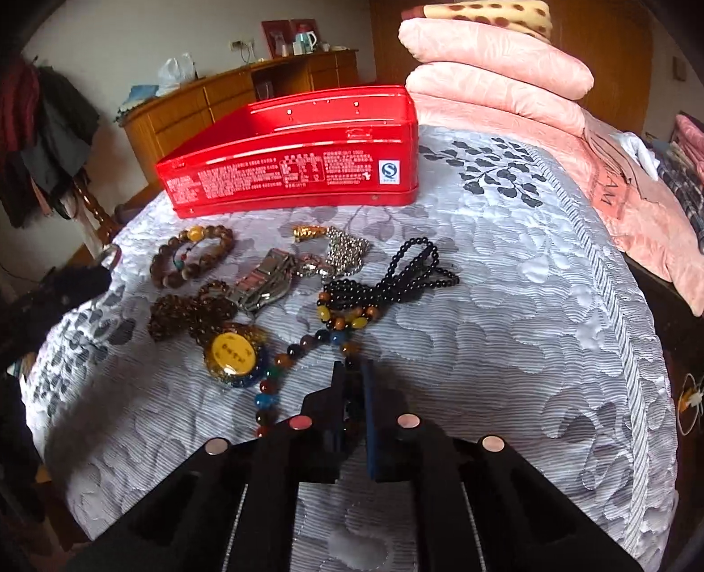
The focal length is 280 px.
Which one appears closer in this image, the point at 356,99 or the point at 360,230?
the point at 360,230

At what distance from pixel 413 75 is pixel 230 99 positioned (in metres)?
1.209

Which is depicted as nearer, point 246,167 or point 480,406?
point 480,406

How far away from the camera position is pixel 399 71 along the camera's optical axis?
294.2 centimetres

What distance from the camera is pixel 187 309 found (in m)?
0.147

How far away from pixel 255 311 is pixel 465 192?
0.655 feet

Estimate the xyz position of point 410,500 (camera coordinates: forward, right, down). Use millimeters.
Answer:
(83, 24, 85)

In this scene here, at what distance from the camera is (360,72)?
2.859 meters

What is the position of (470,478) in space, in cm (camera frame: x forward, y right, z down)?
(6.0, 3.4, 5.5)

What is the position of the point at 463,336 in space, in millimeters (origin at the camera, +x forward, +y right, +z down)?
(132, 57, 26)

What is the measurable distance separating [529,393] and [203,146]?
38.4 cm

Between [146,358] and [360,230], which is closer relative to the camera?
[146,358]

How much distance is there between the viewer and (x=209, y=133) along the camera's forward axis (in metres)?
0.276

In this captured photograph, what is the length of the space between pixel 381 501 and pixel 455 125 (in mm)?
779

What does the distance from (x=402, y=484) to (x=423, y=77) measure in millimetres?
1033

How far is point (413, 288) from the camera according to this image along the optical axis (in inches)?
5.78

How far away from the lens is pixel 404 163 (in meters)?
0.184

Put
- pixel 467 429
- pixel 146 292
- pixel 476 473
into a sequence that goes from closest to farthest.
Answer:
pixel 476 473, pixel 467 429, pixel 146 292

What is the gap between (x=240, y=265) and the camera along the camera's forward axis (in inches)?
7.30

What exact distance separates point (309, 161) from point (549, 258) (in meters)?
0.192

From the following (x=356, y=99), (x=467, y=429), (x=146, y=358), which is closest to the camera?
(x=467, y=429)

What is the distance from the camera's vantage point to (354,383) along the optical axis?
0.111 meters

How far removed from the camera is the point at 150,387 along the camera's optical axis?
12.4 cm
